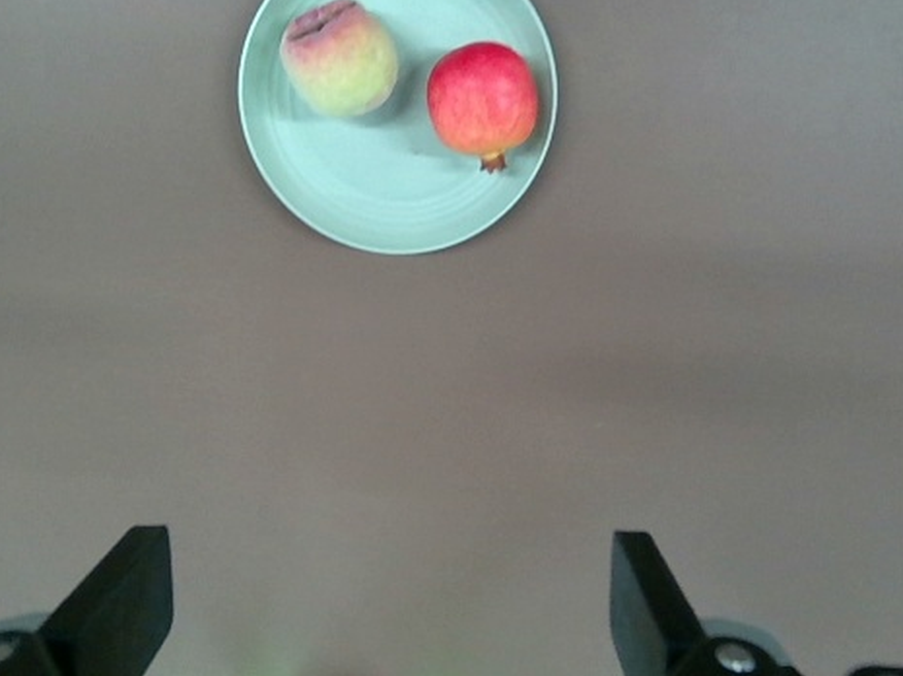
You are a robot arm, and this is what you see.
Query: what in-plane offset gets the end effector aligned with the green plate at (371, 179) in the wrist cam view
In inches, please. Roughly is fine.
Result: left: 2 inches / up: 3 inches
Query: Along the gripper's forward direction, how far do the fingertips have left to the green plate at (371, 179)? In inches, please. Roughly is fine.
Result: 16 inches
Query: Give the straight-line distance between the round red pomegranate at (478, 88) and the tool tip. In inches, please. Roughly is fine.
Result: 14 inches
